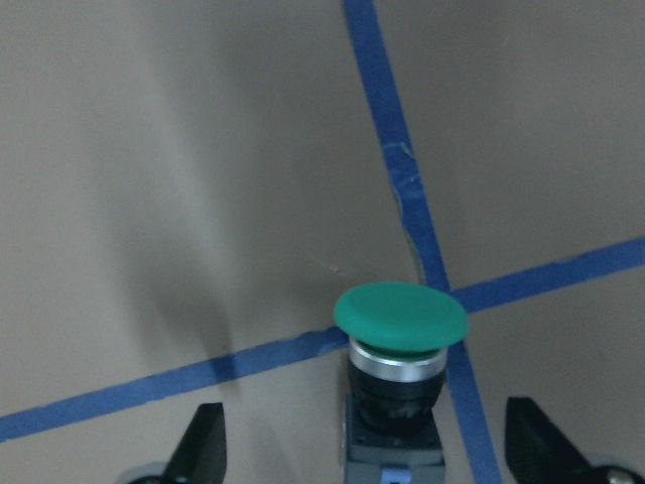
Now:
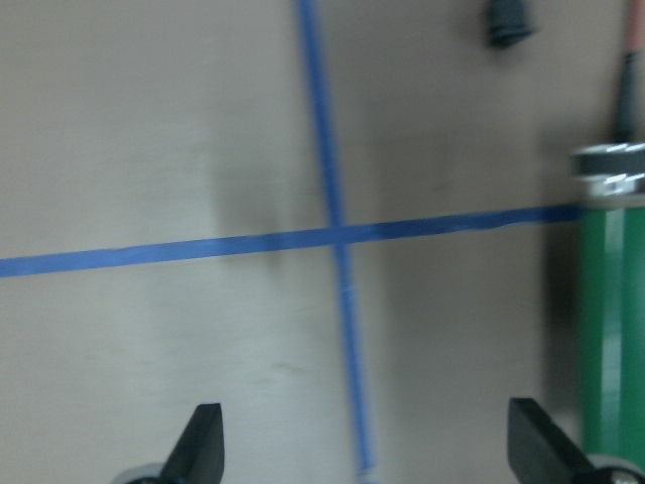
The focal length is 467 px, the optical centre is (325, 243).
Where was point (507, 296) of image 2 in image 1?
out of view
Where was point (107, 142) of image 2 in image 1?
out of view
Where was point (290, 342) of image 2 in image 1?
out of view
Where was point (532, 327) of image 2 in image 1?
out of view
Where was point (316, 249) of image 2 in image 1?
out of view
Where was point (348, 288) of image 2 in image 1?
out of view
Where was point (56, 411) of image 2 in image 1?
out of view
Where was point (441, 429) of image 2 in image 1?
out of view
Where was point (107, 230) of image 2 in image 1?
out of view
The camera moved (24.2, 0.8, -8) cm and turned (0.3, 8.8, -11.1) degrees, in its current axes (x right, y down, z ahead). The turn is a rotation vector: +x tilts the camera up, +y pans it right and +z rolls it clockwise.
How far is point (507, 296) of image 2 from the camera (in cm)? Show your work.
In image 1: out of view, so can't triangulate
Depth ≈ 28.0 cm
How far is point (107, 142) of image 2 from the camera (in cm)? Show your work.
In image 1: out of view, so can't triangulate
Depth ≈ 24.7 cm
